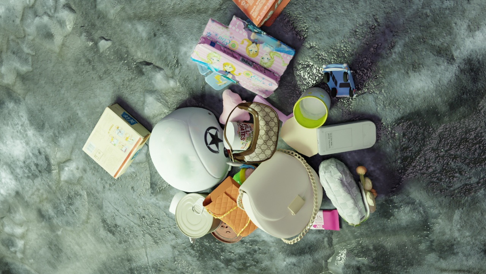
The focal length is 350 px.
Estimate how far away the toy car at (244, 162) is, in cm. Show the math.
Opposite edges: (230, 156), (260, 163)
Real size ≈ 9.1 cm
Size in the image = √((260 − 230)² + (163 − 156)²) = 31 px
Depth = focal length × real size ÷ size in the image = 350 × 9.1 ÷ 31 = 102.7 cm
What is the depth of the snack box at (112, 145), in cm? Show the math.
Opposite edges: (132, 116), (98, 164)
Real size ≈ 19.2 cm
Size in the image = √((132 − 98)² + (164 − 116)²) = 59 px
Depth = focal length × real size ÷ size in the image = 350 × 19.2 ÷ 59 = 113.9 cm
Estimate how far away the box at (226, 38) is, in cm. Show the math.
Opposite edges: (210, 18), (218, 90)
Real size ≈ 19.1 cm
Size in the image = √((218 − 210)² + (90 − 18)²) = 72 px
Depth = focal length × real size ÷ size in the image = 350 × 19.1 ÷ 72 = 92.8 cm
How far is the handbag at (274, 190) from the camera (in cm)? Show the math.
Opposite edges: (312, 168), (256, 225)
Real size ≈ 21.8 cm
Size in the image = √((312 − 256)² + (225 − 168)²) = 80 px
Depth = focal length × real size ÷ size in the image = 350 × 21.8 ÷ 80 = 95.4 cm
